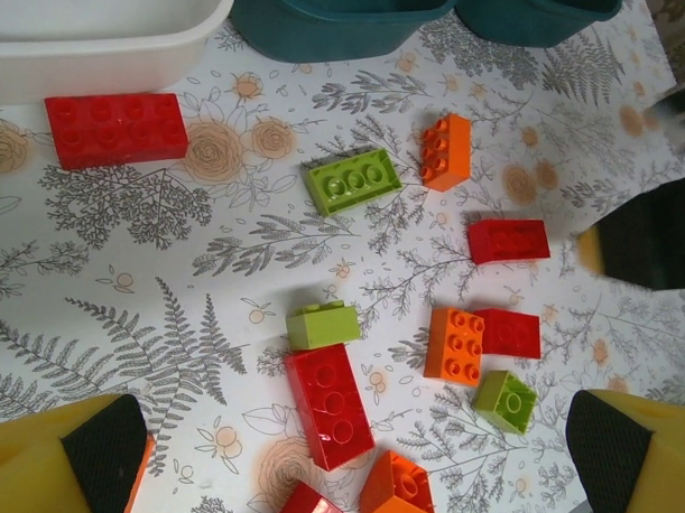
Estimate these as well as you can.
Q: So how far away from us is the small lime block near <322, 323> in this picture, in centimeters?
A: The small lime block near <322, 323> lies at roughly 24.0 cm from the camera.
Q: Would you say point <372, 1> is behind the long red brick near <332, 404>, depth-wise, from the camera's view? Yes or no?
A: Yes.
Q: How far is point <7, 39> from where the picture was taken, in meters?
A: Along the camera's viewing axis, point <7, 39> is 0.228 m out.
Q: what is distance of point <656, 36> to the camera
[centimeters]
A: Looking through the camera, point <656, 36> is about 55.0 cm away.
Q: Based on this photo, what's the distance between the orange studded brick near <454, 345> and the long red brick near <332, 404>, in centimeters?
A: Taking depth into account, the orange studded brick near <454, 345> and the long red brick near <332, 404> are 9.4 cm apart.
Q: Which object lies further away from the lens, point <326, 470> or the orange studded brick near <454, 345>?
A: Seen from the camera, of point <326, 470> and the orange studded brick near <454, 345> the further one is the orange studded brick near <454, 345>.
